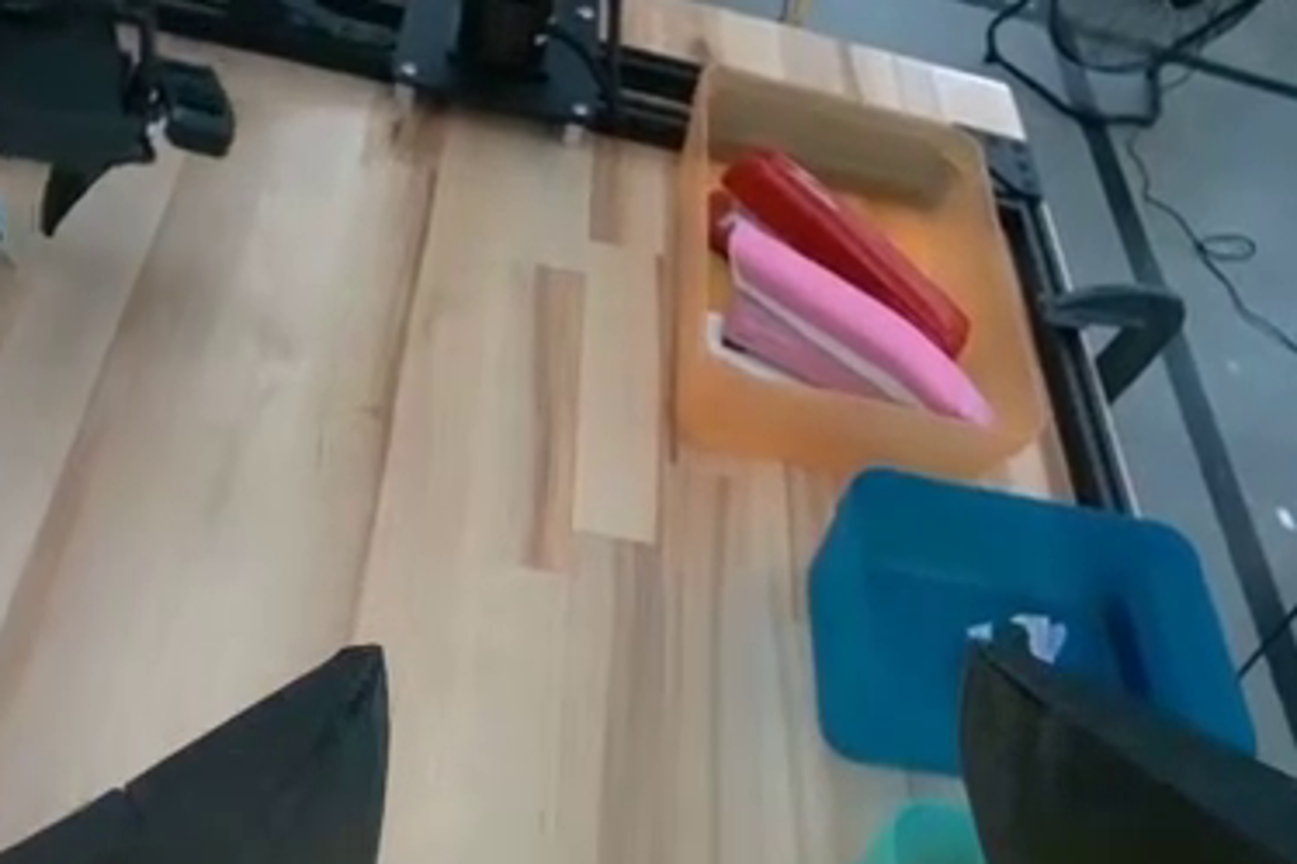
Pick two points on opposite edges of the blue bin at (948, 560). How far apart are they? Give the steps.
True size: about 19.6 cm
Edges: (814, 628), (1208, 600)
Size in pixels = sqrt((1208 - 814)^2 + (628 - 600)^2) = 395 px
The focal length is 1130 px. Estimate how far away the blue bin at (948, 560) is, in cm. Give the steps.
Distance from the camera = focal length * true size / size in pixels = 1130 * 19.6 / 395 = 56.1 cm
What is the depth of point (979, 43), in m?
2.742
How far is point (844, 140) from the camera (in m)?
0.712
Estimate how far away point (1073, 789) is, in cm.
8.5
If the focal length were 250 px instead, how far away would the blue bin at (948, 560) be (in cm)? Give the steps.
Distance from the camera = focal length * true size / size in pixels = 250 * 19.6 / 395 = 12.4 cm
